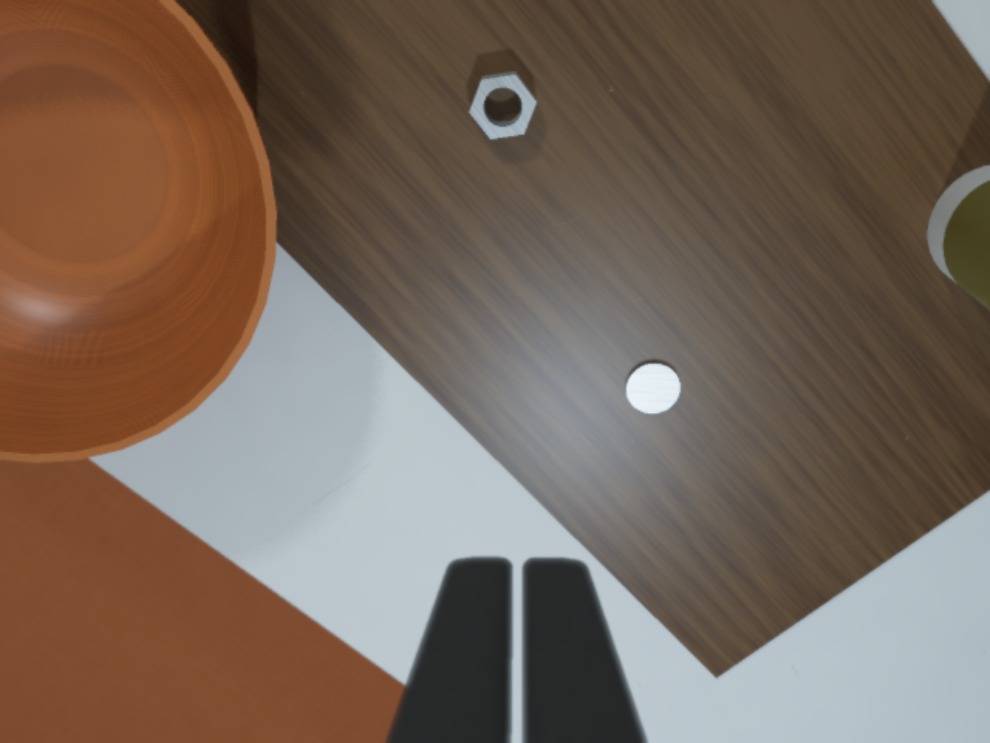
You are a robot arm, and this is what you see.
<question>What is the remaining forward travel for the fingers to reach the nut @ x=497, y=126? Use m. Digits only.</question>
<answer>0.269</answer>
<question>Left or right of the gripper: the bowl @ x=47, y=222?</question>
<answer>left</answer>
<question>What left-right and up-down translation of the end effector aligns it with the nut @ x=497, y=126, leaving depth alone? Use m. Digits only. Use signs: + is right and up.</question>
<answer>(-0.007, +0.006)</answer>
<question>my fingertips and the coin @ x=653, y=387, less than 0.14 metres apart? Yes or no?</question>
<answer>No</answer>
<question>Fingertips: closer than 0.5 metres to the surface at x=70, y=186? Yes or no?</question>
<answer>Yes</answer>
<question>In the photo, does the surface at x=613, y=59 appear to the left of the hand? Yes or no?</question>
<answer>No</answer>
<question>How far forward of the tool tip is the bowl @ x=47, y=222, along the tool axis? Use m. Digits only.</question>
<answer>0.275</answer>
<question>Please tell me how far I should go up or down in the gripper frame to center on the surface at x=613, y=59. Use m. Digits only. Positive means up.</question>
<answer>+0.026</answer>
